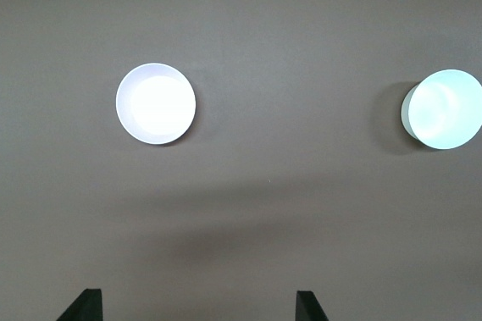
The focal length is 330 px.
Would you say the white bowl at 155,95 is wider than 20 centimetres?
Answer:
no
